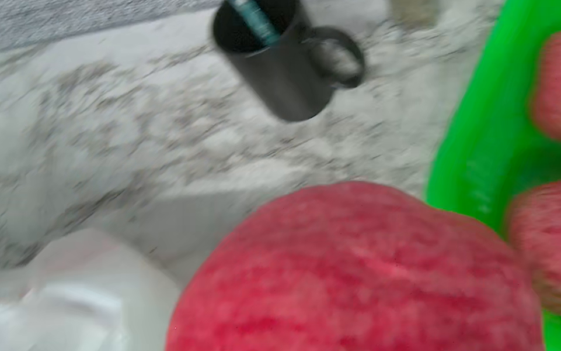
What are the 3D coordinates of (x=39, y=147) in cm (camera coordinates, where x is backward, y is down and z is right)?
(-54.5, -3.5, -27.8)

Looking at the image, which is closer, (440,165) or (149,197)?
(440,165)

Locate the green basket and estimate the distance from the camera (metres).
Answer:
[488, 92], 0.212 metres

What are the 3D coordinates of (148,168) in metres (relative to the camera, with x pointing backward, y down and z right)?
(-0.455, -0.010, -0.132)

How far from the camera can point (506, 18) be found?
0.737ft

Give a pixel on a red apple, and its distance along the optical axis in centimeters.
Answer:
[356,336], 5.9 centimeters

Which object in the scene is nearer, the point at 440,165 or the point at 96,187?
the point at 440,165

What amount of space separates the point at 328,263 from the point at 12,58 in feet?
2.386

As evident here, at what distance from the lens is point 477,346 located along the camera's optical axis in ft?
0.189

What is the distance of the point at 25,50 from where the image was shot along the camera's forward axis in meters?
0.655

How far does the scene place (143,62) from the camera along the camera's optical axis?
0.531 meters

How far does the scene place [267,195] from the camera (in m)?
0.377

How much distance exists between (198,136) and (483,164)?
0.302 metres

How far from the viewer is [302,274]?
65 millimetres

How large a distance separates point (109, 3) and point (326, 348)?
0.629 metres

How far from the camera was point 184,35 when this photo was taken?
0.521m

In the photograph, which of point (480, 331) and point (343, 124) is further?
point (343, 124)

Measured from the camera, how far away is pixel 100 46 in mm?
584

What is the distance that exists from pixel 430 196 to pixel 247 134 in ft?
0.794
